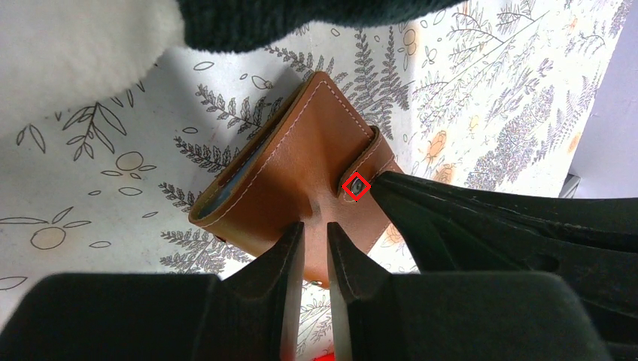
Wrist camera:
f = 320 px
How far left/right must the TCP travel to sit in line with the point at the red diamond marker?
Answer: right: 19 millimeters
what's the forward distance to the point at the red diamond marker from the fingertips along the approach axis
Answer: 17 millimeters
